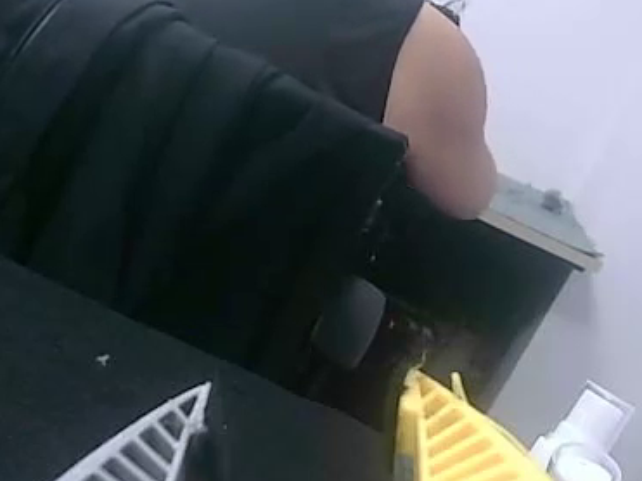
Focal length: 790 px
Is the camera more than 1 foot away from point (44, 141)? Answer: Yes
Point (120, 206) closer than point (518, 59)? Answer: Yes
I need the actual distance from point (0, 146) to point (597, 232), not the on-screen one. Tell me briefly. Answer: About 4.7 feet.
